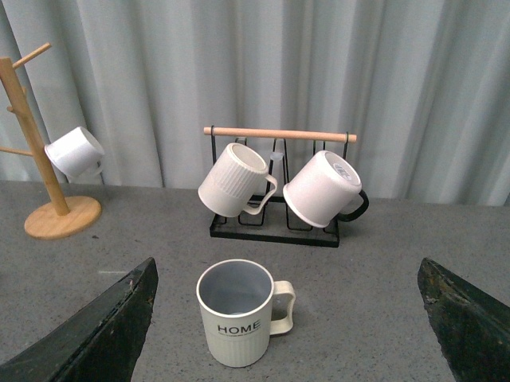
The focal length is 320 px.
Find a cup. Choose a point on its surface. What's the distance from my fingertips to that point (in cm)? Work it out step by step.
Where the fingertips would meet: at (280, 266), depth ~ 10.0 cm
Cup: at (236, 290), depth ~ 39.9 cm
Ahead = object depth - fingertip depth = 39.9 - 10.0 = 29.9 cm
Right of the fingertips ~ -3.2 cm
Down from the fingertips ~ 9.8 cm
Total distance = sqrt(ahead**2 + right**2 + down**2) = sqrt(29.9**2 + (-3.2)**2 + 9.8**2) = 31.6 cm
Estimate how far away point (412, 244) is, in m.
0.55
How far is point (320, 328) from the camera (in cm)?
40.4
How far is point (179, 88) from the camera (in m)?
0.60
